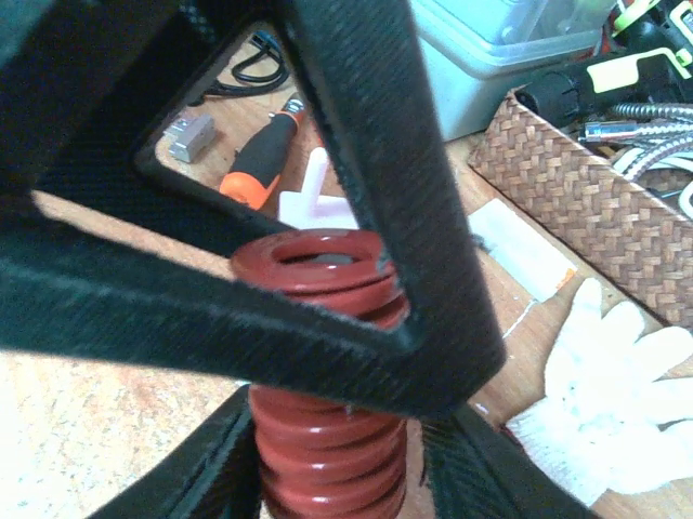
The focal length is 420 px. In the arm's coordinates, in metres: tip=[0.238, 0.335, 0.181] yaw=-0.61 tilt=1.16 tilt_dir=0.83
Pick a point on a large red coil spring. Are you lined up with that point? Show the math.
Large red coil spring: pixel (332, 456)
Going straight down, the gripper lands at: (346, 402)
Error right in the picture ≈ -0.007 m
Error up in the picture ≈ -0.016 m
Picture right, in the arm's axes = (cos(yaw), sin(yaw)) = (cos(-0.61), sin(-0.61)) = (0.820, -0.573)
Picture up, in the arm's axes = (-sin(yaw), cos(yaw)) = (0.573, 0.820)
Move = error right × picture right + error up × picture up = -0.007 × (0.820, -0.573) + (-0.016) × (0.573, 0.820) = (-0.015, -0.009) m
Goal = tip + move = (0.238, 0.335) + (-0.015, -0.009) = (0.223, 0.326) m
Length of the move = √((-0.015)² + (-0.009)²) = 0.017 m
Lined up (within 0.02 m)? 0.017 < 0.02, so yes
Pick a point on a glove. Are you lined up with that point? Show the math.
Glove: pixel (592, 433)
Going straight down, the gripper lands at: (346, 402)
Error right in the picture ≈ 0.210 m
Error up in the picture ≈ 0.050 m (measured parallel to the ground, though from here the point appears below the landing spot)
Picture right, in the arm's axes = (cos(yaw), sin(yaw)) = (cos(-0.61), sin(-0.61)) = (0.820, -0.573)
Picture up, in the arm's axes = (-sin(yaw), cos(yaw)) = (0.573, 0.820)
Move = error right × picture right + error up × picture up = 0.210 × (0.820, -0.573) + 0.050 × (0.573, 0.820) = (0.201, -0.079) m
Goal = tip + move = (0.238, 0.335) + (0.201, -0.079) = (0.439, 0.256) m
Length of the move = √(0.201² + (-0.079)²) = 0.216 m
Lined up (within 0.02 m)? 0.216 ≥ 0.02, so no
